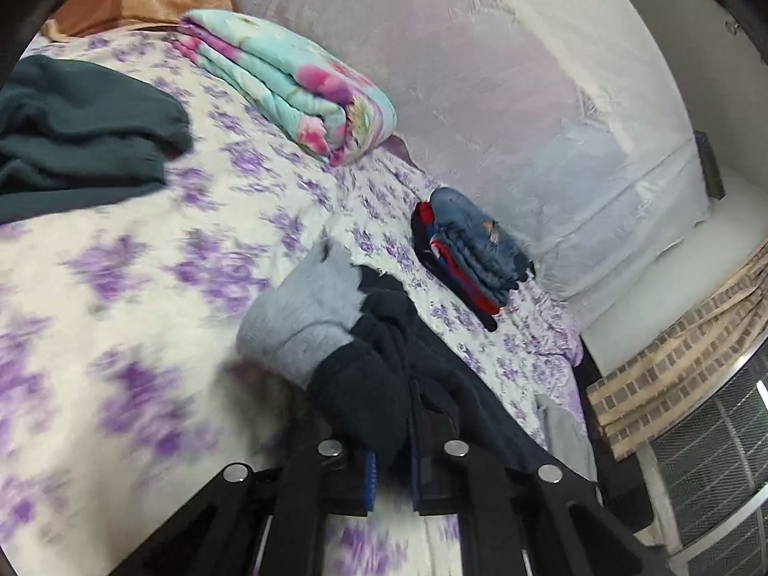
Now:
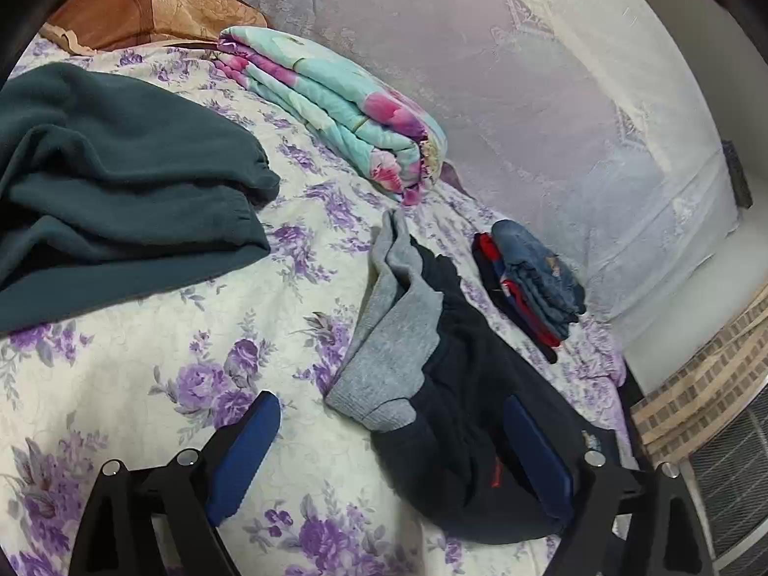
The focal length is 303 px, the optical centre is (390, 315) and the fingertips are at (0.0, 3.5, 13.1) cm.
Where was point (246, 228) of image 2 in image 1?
[149, 167]
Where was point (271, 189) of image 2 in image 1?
[180, 141]
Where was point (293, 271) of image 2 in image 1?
[181, 199]
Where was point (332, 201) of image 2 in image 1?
[241, 155]
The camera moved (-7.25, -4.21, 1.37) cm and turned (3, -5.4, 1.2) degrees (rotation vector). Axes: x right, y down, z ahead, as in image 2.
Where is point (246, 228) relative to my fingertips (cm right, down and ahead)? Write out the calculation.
Match in image 1: (149, 167)
Lens distortion: too large to triangulate
Depth: about 14.0 cm
Right of the camera: about -7.4 cm
Down from the camera: about -4.5 cm
Offset = (right, down, depth) - fingertips = (-7.4, -4.5, 14.0) - (0.0, 3.5, 13.1) = (-7.4, -8.0, 0.9) cm
Would the fingertips close on that exact spot? no
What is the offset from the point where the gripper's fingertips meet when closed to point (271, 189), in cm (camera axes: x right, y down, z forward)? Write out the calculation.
Match in image 1: (180, 141)
Lens distortion: too large to triangulate
Depth: about 18.0 cm
Right of the camera: about -8.0 cm
Down from the camera: about -8.5 cm
Offset = (right, down, depth) - fingertips = (-8.0, -8.5, 18.0) - (0.0, 3.5, 13.1) = (-8.0, -12.0, 4.9) cm
Would the fingertips close on that exact spot? no
